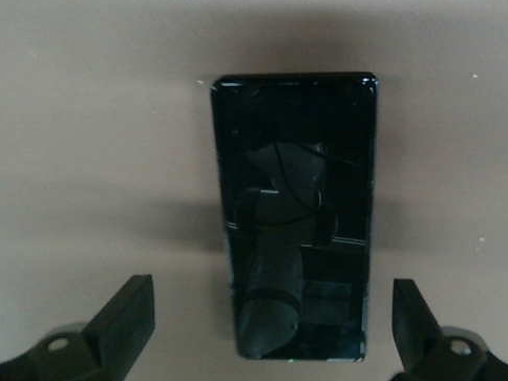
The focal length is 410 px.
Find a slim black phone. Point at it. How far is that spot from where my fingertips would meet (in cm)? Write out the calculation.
Where the fingertips would meet: pixel (277, 288), depth ≈ 16.4 cm
Slim black phone: pixel (295, 133), depth ≈ 17.5 cm
Ahead = object depth − fingertip depth = 17.5 − 16.4 = 1.1 cm
Right of the fingertips ≈ 0.7 cm
Down from the fingertips ≈ -6.2 cm
Total distance = √(ahead² + right² + down²) = √(1.1² + 0.7² + (-6.2)²) = 6.3 cm
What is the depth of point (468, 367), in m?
0.097
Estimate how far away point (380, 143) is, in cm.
19.0
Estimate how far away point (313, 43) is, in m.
0.174
